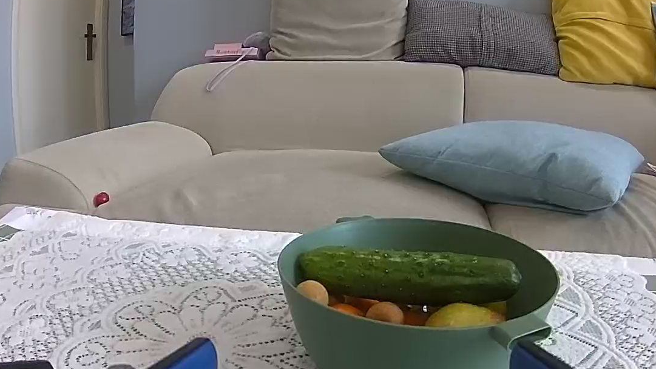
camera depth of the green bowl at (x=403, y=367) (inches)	9.6
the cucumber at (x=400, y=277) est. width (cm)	3.7
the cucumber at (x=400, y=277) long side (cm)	15.9
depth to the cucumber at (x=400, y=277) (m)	0.315
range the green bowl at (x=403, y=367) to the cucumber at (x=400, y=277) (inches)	3.3
